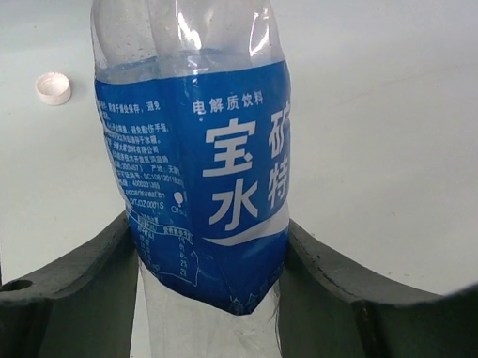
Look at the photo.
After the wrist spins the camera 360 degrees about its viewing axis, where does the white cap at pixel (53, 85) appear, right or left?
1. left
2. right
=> 1
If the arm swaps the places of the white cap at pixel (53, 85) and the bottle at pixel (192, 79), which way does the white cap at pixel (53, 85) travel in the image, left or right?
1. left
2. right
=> 2
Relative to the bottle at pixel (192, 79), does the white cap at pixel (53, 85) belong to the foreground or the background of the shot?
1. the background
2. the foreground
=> 1
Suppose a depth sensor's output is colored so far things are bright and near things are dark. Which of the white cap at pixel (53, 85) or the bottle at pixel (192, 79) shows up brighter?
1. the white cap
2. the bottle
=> 1
